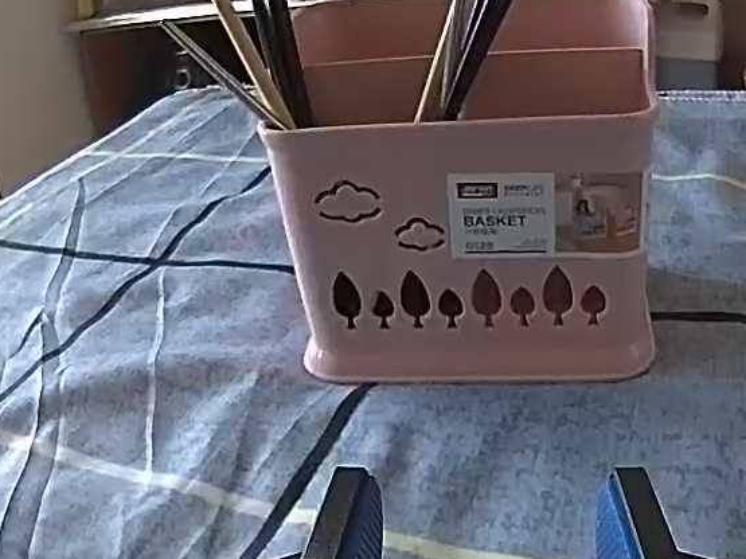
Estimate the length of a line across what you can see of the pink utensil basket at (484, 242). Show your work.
Actual size ≈ 13.6 cm
Opposite edges: (276, 183), (645, 183)
Size in the image = 645 − 276 = 369 px
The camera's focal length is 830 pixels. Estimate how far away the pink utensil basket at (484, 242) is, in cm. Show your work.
Depth = focal length × actual size / size in the image = 830 × 13.6 / 369 = 30.6 cm
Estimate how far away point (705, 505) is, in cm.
25.7
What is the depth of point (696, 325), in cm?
35.1
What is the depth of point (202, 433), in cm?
30.8
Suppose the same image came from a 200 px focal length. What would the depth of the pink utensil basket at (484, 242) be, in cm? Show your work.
Depth = focal length × actual size / size in the image = 200 × 13.6 / 369 = 7.4 cm
